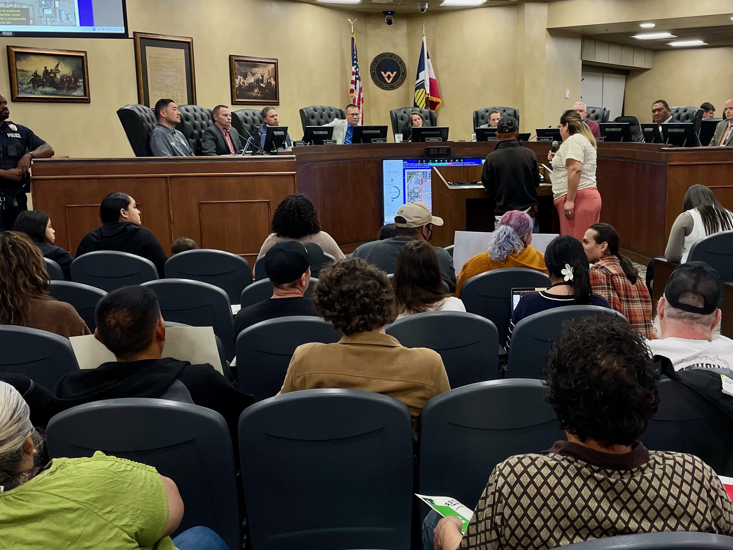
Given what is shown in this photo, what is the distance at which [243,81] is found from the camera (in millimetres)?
10202

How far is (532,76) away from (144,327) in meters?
10.8

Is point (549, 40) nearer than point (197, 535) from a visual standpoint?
No

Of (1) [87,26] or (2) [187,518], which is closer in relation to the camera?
(2) [187,518]

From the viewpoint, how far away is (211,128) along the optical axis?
7.92 m

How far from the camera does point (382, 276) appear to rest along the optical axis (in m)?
2.17

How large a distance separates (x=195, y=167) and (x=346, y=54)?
21.3 ft

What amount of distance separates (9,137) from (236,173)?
1.91 meters

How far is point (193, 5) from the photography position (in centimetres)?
941

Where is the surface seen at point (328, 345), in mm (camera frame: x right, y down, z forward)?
(-107, 199, 2031)

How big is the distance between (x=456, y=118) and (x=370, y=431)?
11.2 m

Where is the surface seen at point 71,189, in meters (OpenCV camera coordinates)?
(-2.38, -0.69, 5.89)

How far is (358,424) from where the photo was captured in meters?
1.73

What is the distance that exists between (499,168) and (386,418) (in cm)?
470

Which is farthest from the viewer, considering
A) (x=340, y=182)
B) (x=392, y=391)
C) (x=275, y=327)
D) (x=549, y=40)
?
(x=549, y=40)

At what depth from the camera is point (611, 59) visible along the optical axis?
13.6m

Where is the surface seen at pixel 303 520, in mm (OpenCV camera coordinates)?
(-161, 621, 1837)

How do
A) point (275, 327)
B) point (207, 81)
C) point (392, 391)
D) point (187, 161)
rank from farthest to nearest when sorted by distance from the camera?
point (207, 81)
point (187, 161)
point (275, 327)
point (392, 391)

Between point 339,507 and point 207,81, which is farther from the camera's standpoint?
point 207,81

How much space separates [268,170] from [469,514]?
16.3 feet

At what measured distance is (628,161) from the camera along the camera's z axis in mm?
7234

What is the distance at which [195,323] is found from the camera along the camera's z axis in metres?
3.24

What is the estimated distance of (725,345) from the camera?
2.15m
